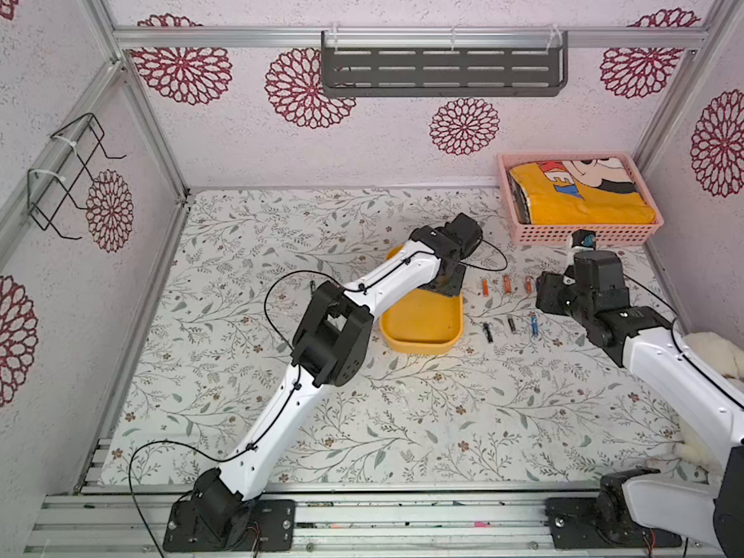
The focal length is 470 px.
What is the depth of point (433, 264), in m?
0.752
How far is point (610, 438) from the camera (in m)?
0.847
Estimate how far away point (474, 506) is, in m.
0.786
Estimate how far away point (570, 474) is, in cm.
80.9
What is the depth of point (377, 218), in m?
1.183
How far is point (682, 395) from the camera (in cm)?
51.6
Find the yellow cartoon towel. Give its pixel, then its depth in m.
(582, 191), 1.132 m
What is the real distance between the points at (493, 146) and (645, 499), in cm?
81.8
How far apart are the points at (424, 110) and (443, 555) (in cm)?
88.0
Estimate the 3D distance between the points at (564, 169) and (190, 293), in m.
0.932
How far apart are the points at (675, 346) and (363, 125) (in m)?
0.812
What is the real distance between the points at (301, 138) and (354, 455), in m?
0.723
